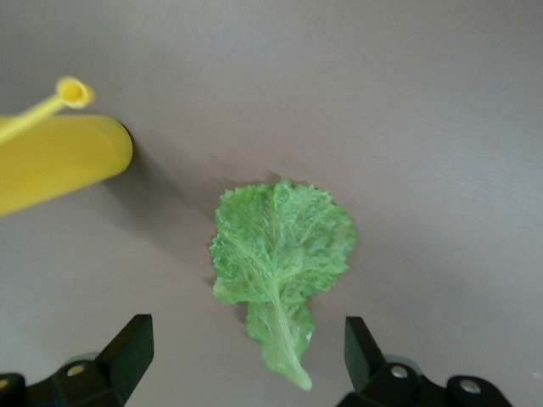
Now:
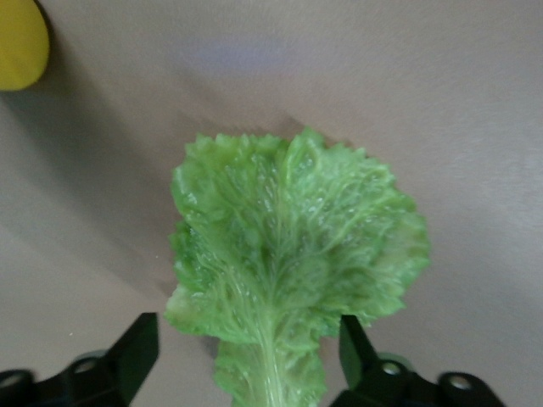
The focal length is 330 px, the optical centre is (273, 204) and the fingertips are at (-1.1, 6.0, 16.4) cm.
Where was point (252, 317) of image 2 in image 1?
[265, 286]
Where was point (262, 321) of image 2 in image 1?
[272, 288]
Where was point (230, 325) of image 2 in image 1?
[254, 292]
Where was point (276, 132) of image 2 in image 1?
[265, 181]
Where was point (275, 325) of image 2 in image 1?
[279, 289]
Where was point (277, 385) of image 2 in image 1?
[285, 325]
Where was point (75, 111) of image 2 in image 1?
[147, 182]
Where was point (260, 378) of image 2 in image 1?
[275, 322]
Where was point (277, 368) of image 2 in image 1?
[284, 316]
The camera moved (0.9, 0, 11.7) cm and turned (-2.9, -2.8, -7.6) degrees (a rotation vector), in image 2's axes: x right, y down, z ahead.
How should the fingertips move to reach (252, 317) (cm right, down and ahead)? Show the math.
Same point in image 1: (265, 286)
Lens distortion: small
Without the rotation = (265, 286) rotated by (2.9, 2.8, 7.6) degrees = (272, 268)
Disparity in y = 268 - 317 = -49 px
Pixels from centre = 268 - 204 = 64 px
Depth = (focal length * move down - pixels from centre * move ahead) / disparity = (330 * 0 - 64 * 11.7) / (-49) = (0 - 748.8) / (-49) = -748.8 / (-49) = 15.3 cm
Right of the camera = (x - centre x) * depth / focal length = (252 - 273) * 15.3 / 330 = -1.0 cm
Down from the camera = (y - centre y) * depth / focal length = (317 - 204) * 15.3 / 330 = 5.2 cm
Offset = (right, down, depth) - fingertips = (-1.0, 5.2, 15.3) - (-1.1, 6.0, 16.4) = (0.1, -0.8, -1.1) cm
Between the fingers? yes
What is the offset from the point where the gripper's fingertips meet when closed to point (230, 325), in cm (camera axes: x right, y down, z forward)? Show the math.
Same point in image 1: (254, 292)
Lens distortion: small
Without the rotation = (254, 292) rotated by (2.9, 2.8, 7.6) degrees = (260, 272)
Disparity in y = 272 - 325 = -53 px
Pixels from centre = 272 - 204 = 68 px
Depth = (focal length * move down - pixels from centre * move ahead) / disparity = (330 * 0 - 68 * 11.7) / (-53) = (0 - 795.6) / (-53) = -795.6 / (-53) = 15.0 cm
Right of the camera = (x - centre x) * depth / focal length = (230 - 273) * 15.0 / 330 = -2.0 cm
Down from the camera = (y - centre y) * depth / focal length = (325 - 204) * 15.0 / 330 = 5.5 cm
Offset = (right, down, depth) - fingertips = (-2.0, 5.5, 15.0) - (-1.1, 6.0, 16.4) = (-0.9, -0.5, -1.4) cm
Between the fingers? yes
